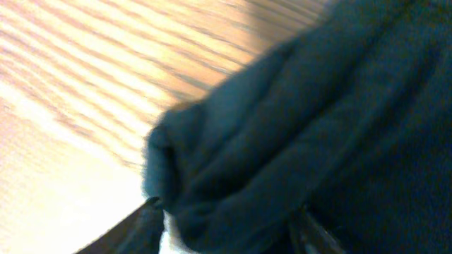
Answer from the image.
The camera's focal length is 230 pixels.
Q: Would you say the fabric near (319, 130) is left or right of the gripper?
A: Right
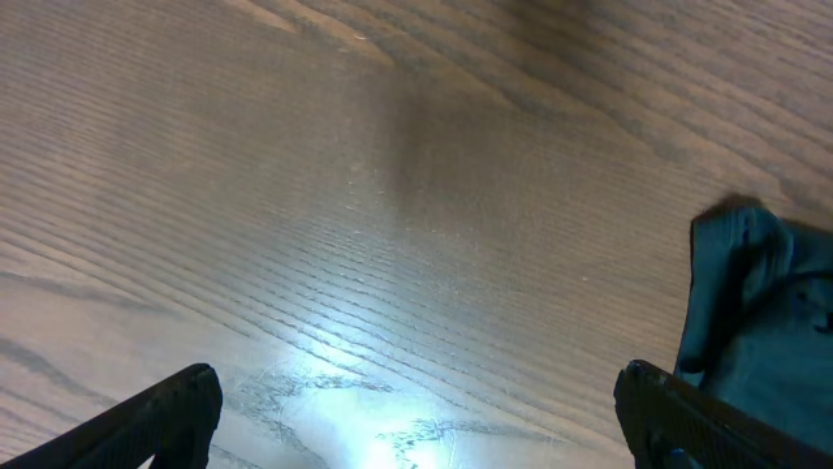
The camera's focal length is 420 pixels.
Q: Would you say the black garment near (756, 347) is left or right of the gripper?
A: Right
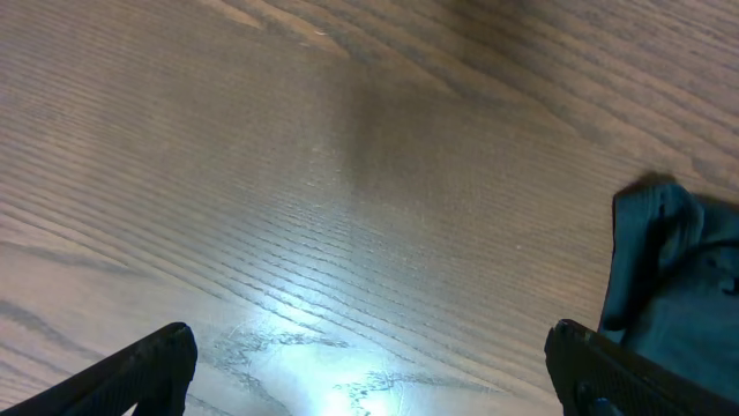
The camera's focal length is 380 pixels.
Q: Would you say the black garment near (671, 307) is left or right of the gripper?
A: Right
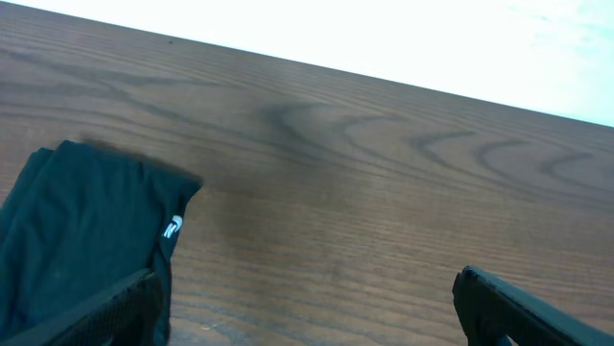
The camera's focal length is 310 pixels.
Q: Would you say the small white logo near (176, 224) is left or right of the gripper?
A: Left
